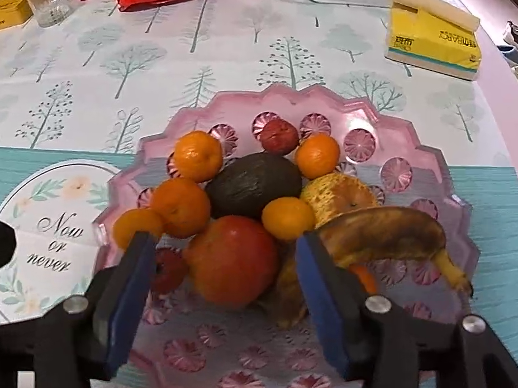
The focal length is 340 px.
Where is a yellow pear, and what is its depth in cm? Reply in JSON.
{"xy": [336, 192], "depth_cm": 23.7}
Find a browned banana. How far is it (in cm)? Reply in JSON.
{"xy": [386, 231], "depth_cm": 18.4}
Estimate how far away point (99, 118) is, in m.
0.41
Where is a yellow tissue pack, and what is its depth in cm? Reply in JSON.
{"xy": [433, 38], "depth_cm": 36.6}
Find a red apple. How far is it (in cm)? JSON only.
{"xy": [234, 259], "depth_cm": 21.6}
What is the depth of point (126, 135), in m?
0.38
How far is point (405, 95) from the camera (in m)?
0.38
